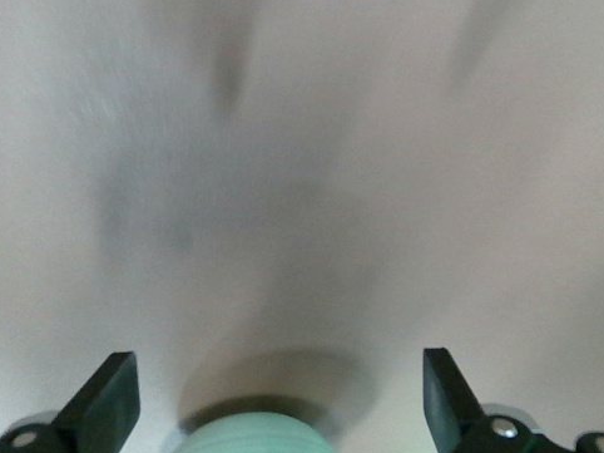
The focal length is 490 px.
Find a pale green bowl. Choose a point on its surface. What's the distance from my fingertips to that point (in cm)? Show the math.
Where the fingertips would meet: at (283, 355), depth ≈ 16.4 cm
Pale green bowl: at (243, 446), depth ≈ 24.9 cm
Ahead = object depth − fingertip depth = 24.9 − 16.4 = 8.5 cm
Right of the fingertips ≈ -2.6 cm
Down from the fingertips ≈ 7.8 cm
Total distance = √(ahead² + right² + down²) = √(8.5² + (-2.6)² + 7.8²) = 11.8 cm
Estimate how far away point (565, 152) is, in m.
0.227
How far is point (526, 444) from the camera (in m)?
0.098
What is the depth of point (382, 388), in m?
0.320
